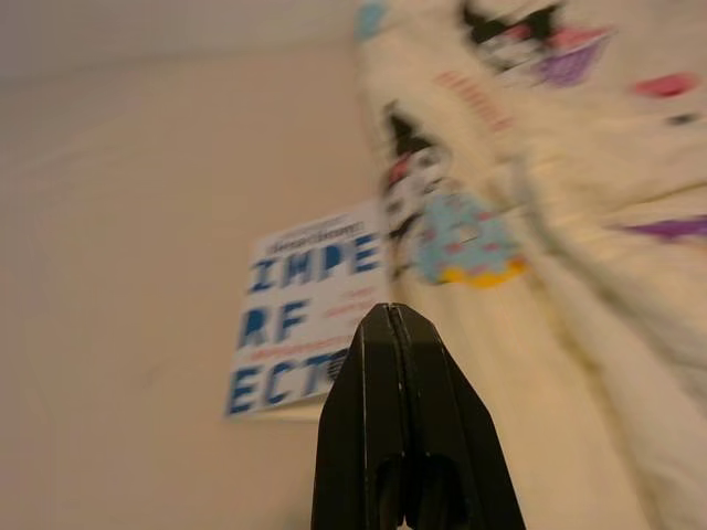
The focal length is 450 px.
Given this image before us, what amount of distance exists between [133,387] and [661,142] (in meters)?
0.550

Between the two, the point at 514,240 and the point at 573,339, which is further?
the point at 514,240

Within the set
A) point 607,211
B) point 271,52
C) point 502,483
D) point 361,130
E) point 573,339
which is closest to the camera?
point 502,483

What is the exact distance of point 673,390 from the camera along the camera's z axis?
1.012ft

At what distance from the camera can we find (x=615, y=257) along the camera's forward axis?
0.367 m

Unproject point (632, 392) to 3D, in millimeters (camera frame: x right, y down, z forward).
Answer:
(195, 91, 318)

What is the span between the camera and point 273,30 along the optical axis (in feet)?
2.804

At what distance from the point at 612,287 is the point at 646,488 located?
0.472ft

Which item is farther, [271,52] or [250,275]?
[271,52]

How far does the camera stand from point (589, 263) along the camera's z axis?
0.378 meters

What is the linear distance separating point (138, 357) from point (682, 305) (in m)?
0.442

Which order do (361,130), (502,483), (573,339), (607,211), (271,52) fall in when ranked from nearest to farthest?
(502,483), (573,339), (607,211), (361,130), (271,52)

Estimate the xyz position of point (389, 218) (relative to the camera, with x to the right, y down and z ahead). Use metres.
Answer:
(0.038, -0.049, 0.498)

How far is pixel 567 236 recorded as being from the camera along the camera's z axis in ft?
1.304

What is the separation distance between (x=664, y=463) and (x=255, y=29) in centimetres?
88.7

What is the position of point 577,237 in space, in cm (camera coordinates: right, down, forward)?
(19.3, -2.2, 39.3)

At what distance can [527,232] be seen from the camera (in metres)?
0.432

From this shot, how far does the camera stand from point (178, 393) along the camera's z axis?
0.381m

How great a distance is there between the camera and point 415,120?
53.6 cm

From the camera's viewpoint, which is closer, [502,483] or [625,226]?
[502,483]

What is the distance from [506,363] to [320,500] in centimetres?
31.7

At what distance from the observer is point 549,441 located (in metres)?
0.319

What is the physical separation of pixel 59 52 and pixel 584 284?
98.6 centimetres
